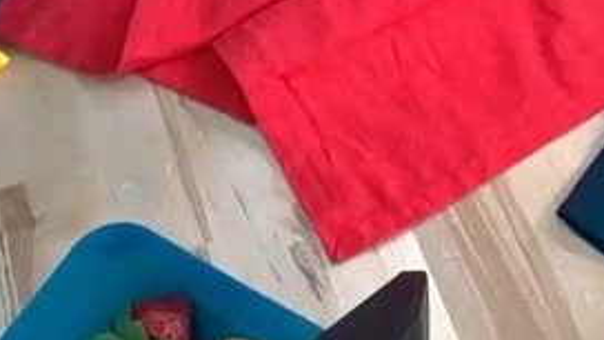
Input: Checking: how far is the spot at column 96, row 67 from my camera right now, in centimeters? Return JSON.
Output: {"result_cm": 40.2}
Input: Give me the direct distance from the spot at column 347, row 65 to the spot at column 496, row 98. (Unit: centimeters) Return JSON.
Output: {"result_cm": 7.8}
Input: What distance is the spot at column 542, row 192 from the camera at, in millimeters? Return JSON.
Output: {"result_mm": 337}
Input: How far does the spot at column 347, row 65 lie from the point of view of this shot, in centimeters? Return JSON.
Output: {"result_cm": 37.3}
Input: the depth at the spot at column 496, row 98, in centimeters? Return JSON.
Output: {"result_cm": 36.0}
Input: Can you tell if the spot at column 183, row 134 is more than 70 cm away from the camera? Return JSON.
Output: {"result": false}
